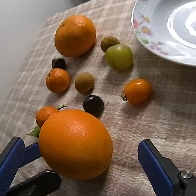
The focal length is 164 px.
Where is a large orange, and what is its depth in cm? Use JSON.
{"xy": [76, 144], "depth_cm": 12.4}
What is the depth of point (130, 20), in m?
0.231
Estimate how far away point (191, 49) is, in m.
0.138
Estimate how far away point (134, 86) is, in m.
0.154
